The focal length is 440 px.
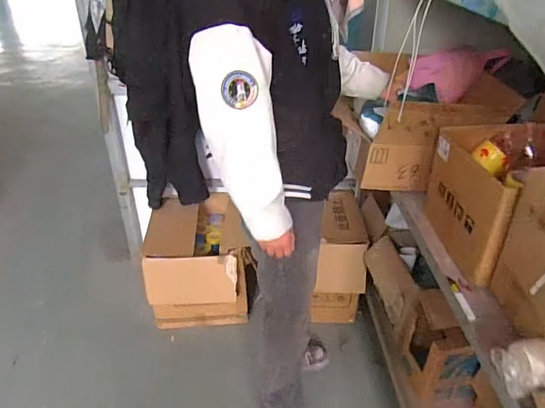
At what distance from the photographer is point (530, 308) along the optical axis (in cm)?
88.2

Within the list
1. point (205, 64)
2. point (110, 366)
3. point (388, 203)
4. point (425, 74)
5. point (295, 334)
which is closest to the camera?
point (205, 64)

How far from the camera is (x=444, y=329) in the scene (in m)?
1.272

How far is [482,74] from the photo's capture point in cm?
141.2

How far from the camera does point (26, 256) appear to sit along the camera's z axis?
2.083 metres

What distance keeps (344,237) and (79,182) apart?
4.437 ft

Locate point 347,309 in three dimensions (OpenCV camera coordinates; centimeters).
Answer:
(29.4, 41.3, 173.4)

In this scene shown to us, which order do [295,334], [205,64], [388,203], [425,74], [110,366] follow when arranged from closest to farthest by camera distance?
[205,64] → [295,334] → [425,74] → [388,203] → [110,366]

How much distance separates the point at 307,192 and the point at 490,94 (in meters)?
0.735

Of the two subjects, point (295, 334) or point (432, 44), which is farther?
point (432, 44)

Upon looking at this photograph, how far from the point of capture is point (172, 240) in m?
1.697

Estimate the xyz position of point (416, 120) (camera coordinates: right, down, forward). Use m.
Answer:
(0.384, -0.224, 1.188)

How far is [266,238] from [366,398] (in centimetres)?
85.0

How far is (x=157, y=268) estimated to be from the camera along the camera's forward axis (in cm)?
159.6

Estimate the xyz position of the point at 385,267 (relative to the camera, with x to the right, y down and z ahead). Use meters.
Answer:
(0.387, 0.217, 1.516)

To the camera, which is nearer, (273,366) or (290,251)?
(290,251)

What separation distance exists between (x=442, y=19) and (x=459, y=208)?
678mm

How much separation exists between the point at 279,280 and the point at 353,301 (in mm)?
658

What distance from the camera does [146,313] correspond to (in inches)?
73.74

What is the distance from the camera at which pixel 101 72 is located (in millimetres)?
1536

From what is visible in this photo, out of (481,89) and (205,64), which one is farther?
(481,89)

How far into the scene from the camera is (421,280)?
54.31 inches

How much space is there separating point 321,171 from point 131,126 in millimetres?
891
